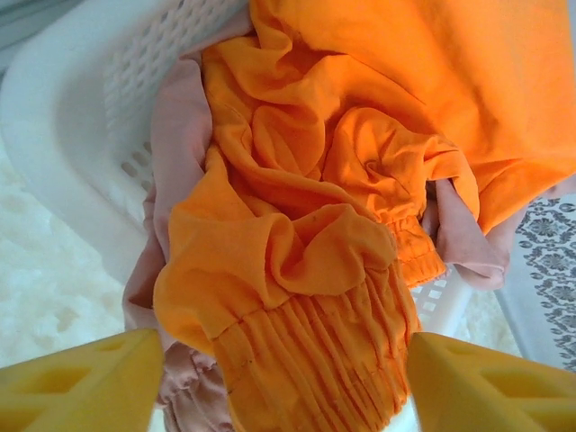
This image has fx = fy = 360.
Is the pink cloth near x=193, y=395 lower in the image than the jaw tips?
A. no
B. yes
B. yes
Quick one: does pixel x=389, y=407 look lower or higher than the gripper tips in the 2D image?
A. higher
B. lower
B. lower
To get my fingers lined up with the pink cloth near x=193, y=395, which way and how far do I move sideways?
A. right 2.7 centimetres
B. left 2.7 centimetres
B. left 2.7 centimetres
